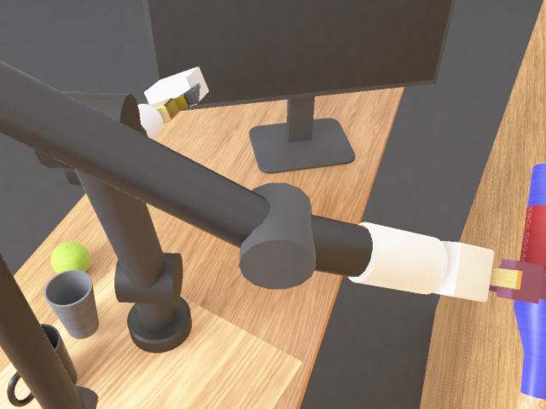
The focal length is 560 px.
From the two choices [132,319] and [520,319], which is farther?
[132,319]

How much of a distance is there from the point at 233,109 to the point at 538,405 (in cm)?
103.8

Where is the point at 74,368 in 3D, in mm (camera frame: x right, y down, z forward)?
(-301, 249, 854)

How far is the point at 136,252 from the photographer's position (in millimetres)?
717

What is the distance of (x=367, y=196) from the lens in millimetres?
1167

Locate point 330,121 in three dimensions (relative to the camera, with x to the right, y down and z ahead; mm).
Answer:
(138, -199, 1340)

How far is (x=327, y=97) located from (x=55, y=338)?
2.931 ft

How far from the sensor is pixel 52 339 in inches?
32.81

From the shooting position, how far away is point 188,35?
104.4 centimetres

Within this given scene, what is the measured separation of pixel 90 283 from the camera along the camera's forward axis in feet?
2.838

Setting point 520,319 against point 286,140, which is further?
point 286,140

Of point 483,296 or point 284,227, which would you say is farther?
point 483,296

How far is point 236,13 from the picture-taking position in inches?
40.67

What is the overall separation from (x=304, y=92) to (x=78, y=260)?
0.563m

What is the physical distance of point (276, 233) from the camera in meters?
0.376

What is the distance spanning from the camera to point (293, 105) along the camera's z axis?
1211mm

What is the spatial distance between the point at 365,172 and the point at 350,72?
0.217 m
